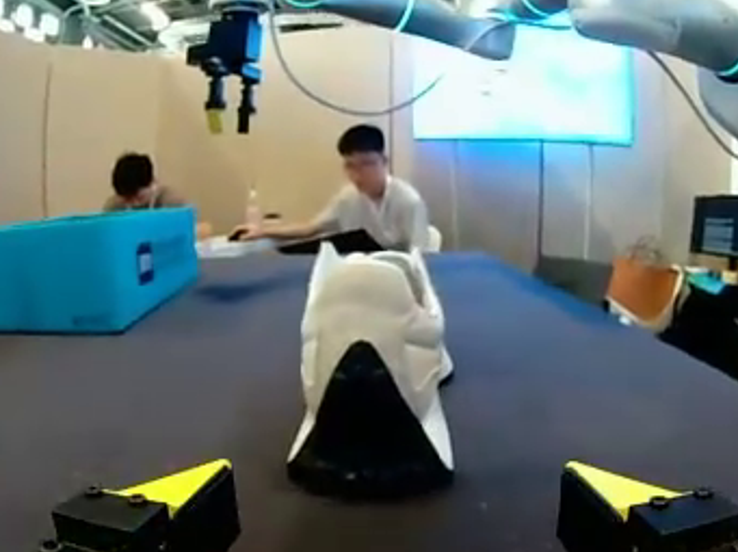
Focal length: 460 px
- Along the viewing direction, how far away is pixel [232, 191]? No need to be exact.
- 252 centimetres
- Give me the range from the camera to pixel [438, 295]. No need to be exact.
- 70 centimetres
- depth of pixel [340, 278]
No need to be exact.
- 23 centimetres
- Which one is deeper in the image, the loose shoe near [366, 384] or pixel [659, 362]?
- Pixel [659, 362]
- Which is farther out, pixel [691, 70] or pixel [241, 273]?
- Pixel [691, 70]
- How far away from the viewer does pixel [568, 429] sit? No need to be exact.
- 28 centimetres
